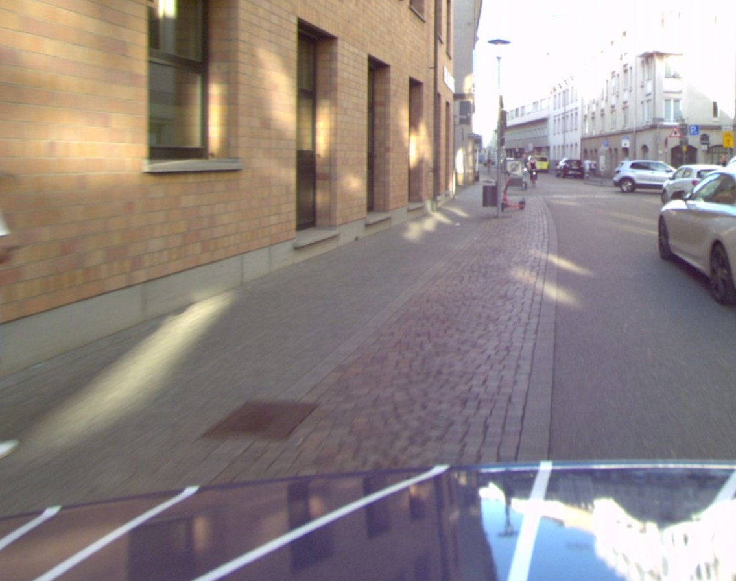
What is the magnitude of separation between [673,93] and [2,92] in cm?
3360

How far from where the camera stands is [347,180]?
10761mm

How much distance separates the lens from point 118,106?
5694mm

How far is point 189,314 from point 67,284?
158cm

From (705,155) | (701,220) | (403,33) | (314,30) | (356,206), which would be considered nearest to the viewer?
(701,220)

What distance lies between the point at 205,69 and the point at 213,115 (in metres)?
0.55

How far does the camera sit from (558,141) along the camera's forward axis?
208 ft

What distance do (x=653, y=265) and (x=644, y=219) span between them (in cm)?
721

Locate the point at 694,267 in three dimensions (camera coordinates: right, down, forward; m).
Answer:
(3.69, -0.16, 6.15)

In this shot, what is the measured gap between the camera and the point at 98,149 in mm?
5580

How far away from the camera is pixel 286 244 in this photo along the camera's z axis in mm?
8832

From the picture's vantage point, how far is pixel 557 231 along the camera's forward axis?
12674 mm

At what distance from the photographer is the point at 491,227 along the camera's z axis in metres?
14.3

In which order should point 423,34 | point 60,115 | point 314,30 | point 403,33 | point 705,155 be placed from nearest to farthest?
point 60,115 → point 314,30 → point 403,33 → point 423,34 → point 705,155

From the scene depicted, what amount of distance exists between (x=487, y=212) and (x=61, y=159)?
1439cm

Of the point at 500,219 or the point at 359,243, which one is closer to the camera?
the point at 359,243

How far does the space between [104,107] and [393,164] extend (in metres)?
8.16

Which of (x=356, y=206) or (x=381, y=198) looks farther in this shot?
(x=381, y=198)

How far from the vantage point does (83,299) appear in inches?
225

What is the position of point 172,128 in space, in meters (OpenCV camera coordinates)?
(-2.14, -1.90, 7.52)

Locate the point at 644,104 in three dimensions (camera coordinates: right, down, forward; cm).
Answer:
(1697, -1120, 3285)

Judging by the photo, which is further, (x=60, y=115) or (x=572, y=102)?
(x=572, y=102)

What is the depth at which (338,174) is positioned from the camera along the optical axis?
34.0ft
